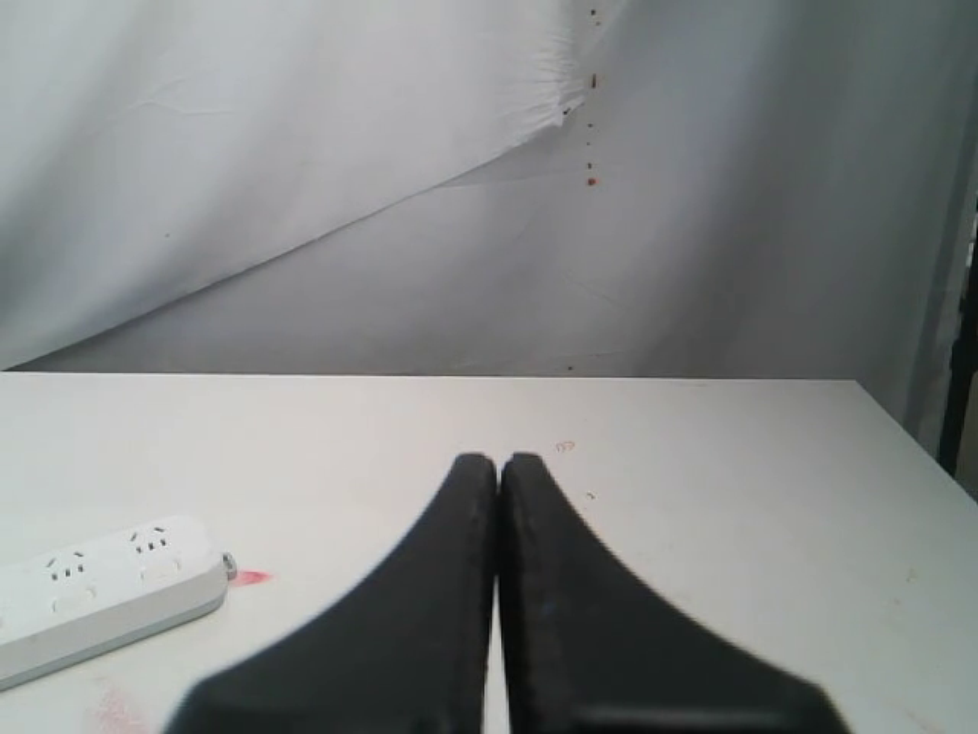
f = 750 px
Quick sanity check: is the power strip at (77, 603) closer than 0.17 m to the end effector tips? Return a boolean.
False
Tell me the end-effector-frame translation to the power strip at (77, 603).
Left: 0.208 m, down: 0.189 m and forward: 0.218 m
